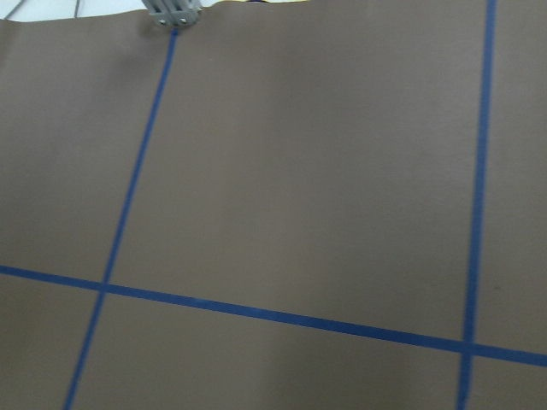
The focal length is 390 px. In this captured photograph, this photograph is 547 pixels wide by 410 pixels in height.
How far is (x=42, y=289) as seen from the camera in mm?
485

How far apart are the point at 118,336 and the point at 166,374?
0.07 m

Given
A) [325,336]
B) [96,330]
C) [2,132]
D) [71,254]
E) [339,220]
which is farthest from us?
[2,132]

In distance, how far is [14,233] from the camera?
522 millimetres

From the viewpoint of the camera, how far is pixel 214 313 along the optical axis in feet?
1.38

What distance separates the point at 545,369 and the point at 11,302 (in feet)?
1.91

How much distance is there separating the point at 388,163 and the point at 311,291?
0.16 metres

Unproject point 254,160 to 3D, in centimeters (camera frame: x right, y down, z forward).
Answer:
(-2.3, -5.1, 46.5)

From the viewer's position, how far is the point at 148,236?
0.47m

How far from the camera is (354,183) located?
42.6 centimetres

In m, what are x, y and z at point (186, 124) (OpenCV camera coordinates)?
(-0.111, -0.102, 0.505)

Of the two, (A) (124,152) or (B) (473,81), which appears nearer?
(B) (473,81)

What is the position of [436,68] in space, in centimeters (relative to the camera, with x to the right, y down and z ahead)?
(18.2, -15.1, 44.2)

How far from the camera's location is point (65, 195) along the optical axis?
52.0 cm

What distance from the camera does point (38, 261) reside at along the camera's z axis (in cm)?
49.9

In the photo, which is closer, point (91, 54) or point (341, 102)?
point (341, 102)

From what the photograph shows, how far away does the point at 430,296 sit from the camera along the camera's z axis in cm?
37.4

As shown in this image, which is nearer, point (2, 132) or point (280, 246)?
point (280, 246)

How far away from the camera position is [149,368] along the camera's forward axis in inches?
16.61

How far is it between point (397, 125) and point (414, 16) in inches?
5.72

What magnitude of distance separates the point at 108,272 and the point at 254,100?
27.3cm

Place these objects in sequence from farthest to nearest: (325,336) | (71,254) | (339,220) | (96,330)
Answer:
(71,254), (96,330), (339,220), (325,336)

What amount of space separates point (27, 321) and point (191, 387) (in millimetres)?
231
